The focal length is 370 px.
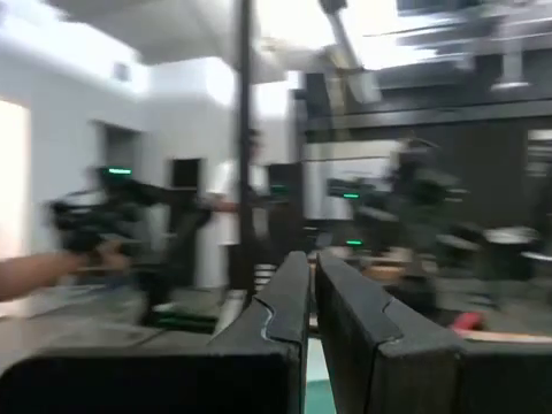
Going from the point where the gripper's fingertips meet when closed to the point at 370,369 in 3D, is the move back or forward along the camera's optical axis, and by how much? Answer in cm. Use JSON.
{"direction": "back", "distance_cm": 5.0}

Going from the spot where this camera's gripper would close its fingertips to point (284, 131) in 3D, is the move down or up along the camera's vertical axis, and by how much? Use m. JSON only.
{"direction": "up", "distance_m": 0.827}

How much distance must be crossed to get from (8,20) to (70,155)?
1344 mm

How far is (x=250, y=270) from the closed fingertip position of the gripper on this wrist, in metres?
0.733

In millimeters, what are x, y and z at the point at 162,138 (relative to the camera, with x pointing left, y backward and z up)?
(1426, -4748, 867)

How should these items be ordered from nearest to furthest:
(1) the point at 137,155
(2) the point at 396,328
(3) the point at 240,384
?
(3) the point at 240,384 → (2) the point at 396,328 → (1) the point at 137,155

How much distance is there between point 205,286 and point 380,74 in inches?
132.32

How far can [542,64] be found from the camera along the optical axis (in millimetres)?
4054

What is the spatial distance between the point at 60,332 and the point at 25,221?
1.189 meters

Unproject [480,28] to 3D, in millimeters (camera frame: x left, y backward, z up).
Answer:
(-2173, -3852, 1902)

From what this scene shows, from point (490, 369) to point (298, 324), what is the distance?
1.40 inches

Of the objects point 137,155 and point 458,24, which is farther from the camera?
point 137,155

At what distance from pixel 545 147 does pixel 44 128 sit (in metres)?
5.288

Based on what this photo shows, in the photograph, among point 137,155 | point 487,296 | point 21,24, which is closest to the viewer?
point 21,24

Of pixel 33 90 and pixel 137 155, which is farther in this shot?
pixel 137 155

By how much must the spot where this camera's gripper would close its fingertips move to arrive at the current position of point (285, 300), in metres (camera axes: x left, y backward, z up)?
(0.012, 0.035, -0.001)

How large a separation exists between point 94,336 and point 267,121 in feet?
8.514

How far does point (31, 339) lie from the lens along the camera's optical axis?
3076 millimetres

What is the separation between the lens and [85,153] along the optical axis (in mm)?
4200

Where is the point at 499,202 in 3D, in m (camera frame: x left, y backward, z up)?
(-2.484, -4.044, 0.046)

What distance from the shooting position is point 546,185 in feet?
12.800

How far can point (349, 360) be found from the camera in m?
0.071

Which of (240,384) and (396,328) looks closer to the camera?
(240,384)

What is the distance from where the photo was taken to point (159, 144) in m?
4.755

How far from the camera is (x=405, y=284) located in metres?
0.720

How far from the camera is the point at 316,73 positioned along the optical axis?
4.562 metres

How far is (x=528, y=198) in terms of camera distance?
3.954 meters
